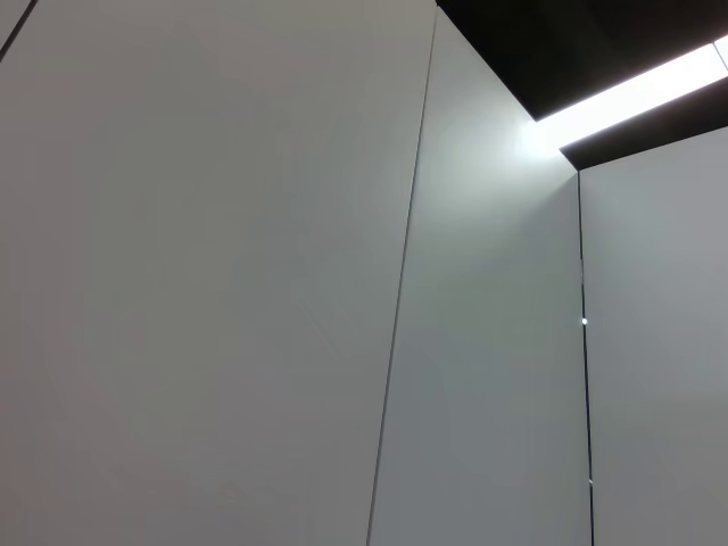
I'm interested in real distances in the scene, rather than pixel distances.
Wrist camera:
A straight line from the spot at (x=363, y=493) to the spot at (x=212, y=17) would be 17.4 inches long.
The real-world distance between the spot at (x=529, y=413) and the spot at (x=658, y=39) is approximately 87.5 inches.
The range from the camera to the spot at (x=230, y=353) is 21.5 inches.
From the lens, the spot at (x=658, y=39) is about 103.7 inches away.
